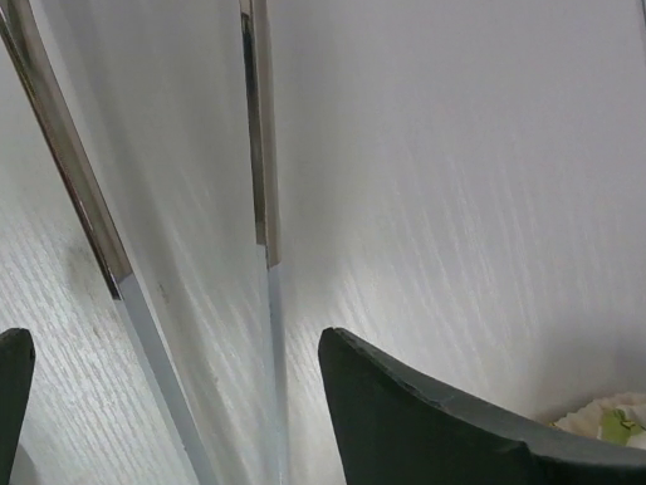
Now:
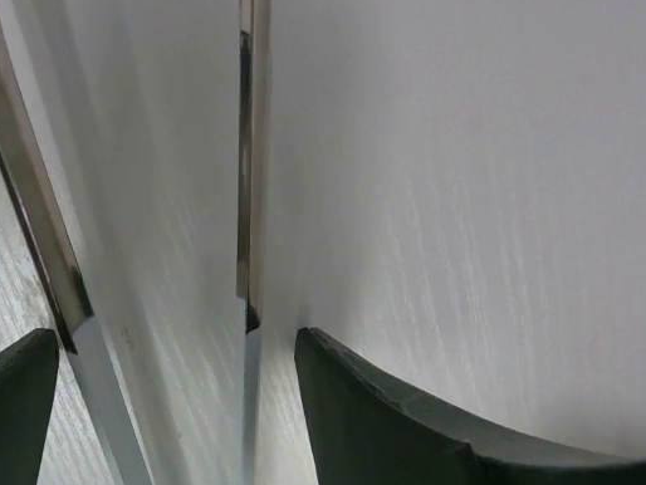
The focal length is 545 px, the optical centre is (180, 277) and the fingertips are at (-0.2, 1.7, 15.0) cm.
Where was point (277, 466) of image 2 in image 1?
[307, 410]
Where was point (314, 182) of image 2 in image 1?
[315, 141]
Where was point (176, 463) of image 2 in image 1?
[215, 407]
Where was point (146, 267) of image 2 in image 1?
[173, 222]
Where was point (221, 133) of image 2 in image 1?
[231, 105]
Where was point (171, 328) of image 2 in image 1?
[200, 280]
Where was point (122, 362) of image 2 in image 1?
[160, 315]
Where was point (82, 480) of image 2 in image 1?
[132, 429]
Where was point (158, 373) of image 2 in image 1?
[193, 322]
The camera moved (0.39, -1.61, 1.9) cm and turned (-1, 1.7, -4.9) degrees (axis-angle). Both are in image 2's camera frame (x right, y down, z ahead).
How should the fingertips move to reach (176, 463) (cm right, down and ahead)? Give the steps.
In image 1: (215, 407)
Lens distortion: small
With the camera's turn undone = (215, 407) rotated by (1, -1.7, 4.9) degrees = (188, 399)
Parallax in y = 399 - 463 = -64 px
Pixels from centre = 399 - 277 = 122 px
Depth = (focal length × move down - pixels from centre × move ahead) / parallax = (545 × (-1.61) - 122 × 1.9) / (-64) = (-877.45 - 231.8) / (-64) = -1109.25 / (-64) = 17.3 cm
Right of the camera = (x - centre x) × depth / focal length = (176 - 180) × 17.3 / 545 = -0.1 cm
Down from the camera = (y - centre y) × depth / focal length = (463 - 277) × 17.3 / 545 = 5.9 cm
From the fingertips = (right, down, depth) - fingertips = (-0.1, 5.9, 17.3) - (-0.2, 1.7, 15.0) = (0.1, 4.2, 2.3) cm
Would the fingertips close on that exact spot? no
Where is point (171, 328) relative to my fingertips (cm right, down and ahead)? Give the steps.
In image 1: (200, 280)
Lens distortion: small
With the camera's turn undone = (200, 280) rotated by (1, -1.7, 4.9) degrees = (184, 272)
Parallax in y = 272 - 328 = -56 px
Pixels from centre = 272 - 277 = -5 px
Depth = (focal length × move down - pixels from centre × move ahead) / parallax = (545 × (-1.61) - (-5) × 1.9) / (-56) = (-877.45 - (-9.5)) / (-56) = -867.95 / (-56) = 15.5 cm
Right of the camera = (x - centre x) × depth / focal length = (171 - 180) × 15.5 / 545 = -0.3 cm
Down from the camera = (y - centre y) × depth / focal length = (328 - 277) × 15.5 / 545 = 1.5 cm
From the fingertips = (right, down, depth) - fingertips = (-0.3, 1.5, 15.5) - (-0.2, 1.7, 15.0) = (-0.1, -0.2, 0.5) cm
Would the fingertips close on that exact spot? maybe
